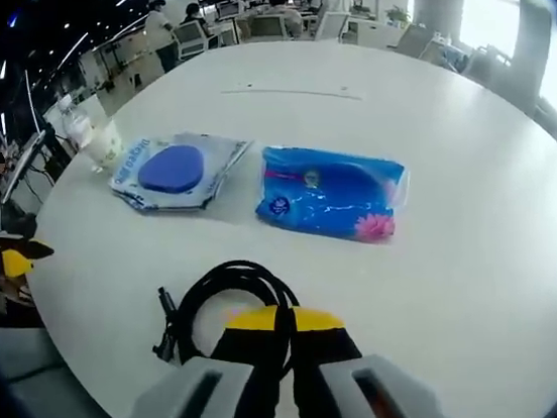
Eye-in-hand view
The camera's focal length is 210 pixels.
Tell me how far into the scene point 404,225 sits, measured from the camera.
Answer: Its depth is about 18.2cm.
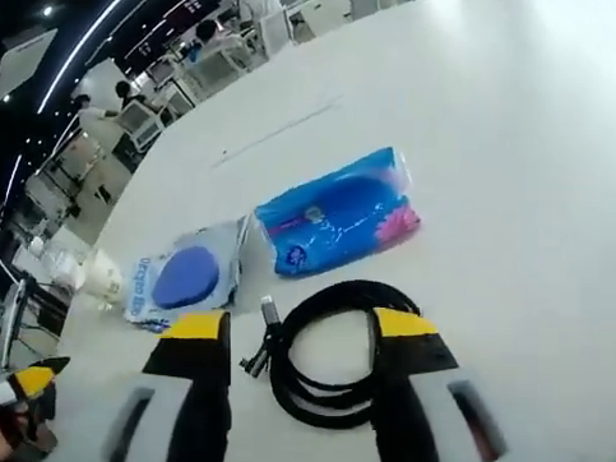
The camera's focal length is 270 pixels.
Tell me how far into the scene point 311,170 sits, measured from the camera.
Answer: Its depth is about 31.6cm.
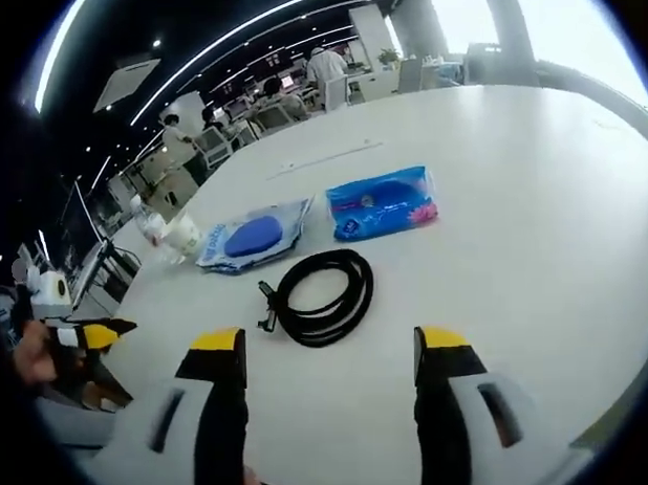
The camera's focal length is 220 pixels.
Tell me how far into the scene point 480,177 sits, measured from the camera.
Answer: Its depth is about 25.2cm.
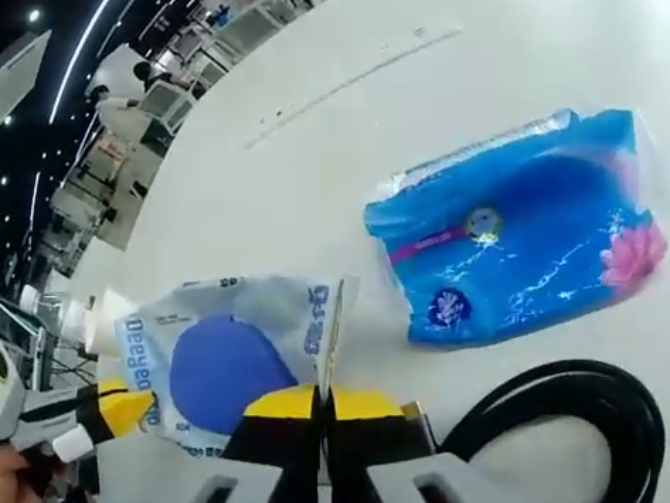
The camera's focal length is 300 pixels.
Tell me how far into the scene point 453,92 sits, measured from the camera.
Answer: Its depth is about 19.2cm.
